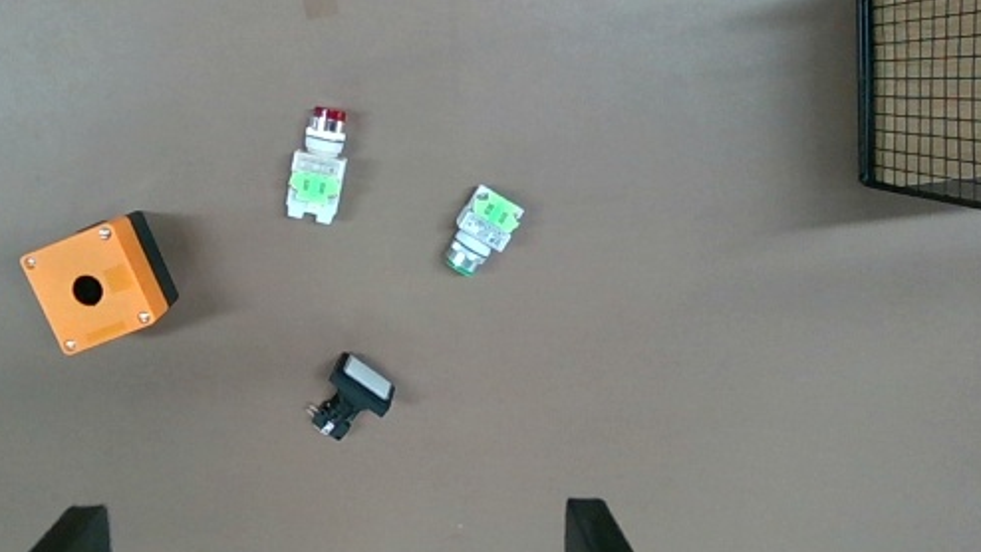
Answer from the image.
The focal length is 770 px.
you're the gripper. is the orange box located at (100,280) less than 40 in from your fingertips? Yes.
